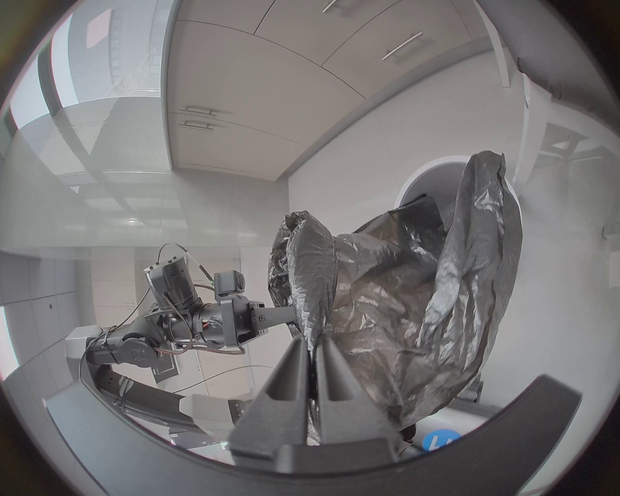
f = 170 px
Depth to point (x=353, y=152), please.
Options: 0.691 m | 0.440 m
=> 0.691 m
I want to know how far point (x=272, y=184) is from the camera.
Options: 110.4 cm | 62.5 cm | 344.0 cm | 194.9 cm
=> 110.4 cm
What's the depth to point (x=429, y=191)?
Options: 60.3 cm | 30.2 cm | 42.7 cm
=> 30.2 cm
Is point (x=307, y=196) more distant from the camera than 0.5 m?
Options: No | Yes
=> Yes
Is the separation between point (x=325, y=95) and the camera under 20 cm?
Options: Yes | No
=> No
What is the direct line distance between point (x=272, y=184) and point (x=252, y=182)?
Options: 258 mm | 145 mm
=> 145 mm
